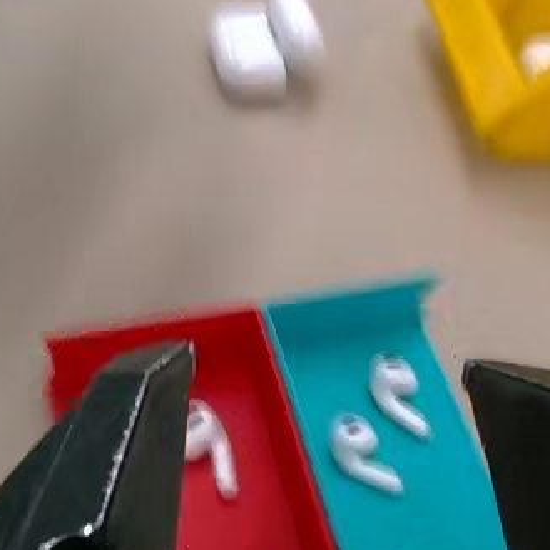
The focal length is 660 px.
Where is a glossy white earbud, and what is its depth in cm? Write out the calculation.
Position in the image: (353, 440)
Endpoints: (339, 416), (378, 488)
Apparent size = √((378 - 339)² + (488 - 416)²) = 82 px
Actual size ≈ 3.0 cm
Depth = focal length · actual size / apparent size = 660 · 3.0 / 82 = 24.1 cm
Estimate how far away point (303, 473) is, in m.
0.217
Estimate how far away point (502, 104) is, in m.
0.314
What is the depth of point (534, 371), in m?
0.086
